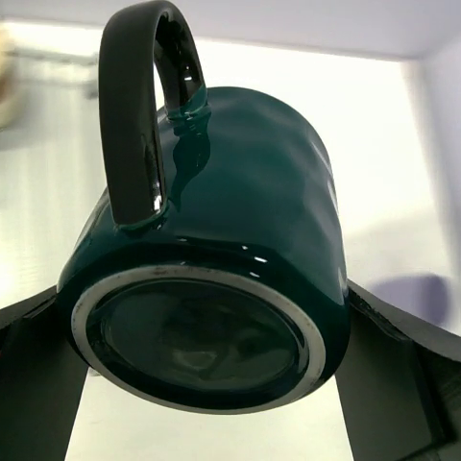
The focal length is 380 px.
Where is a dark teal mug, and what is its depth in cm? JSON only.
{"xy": [203, 297], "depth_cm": 8.9}
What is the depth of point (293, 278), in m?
0.083
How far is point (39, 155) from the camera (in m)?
0.411
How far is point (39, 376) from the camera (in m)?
0.098
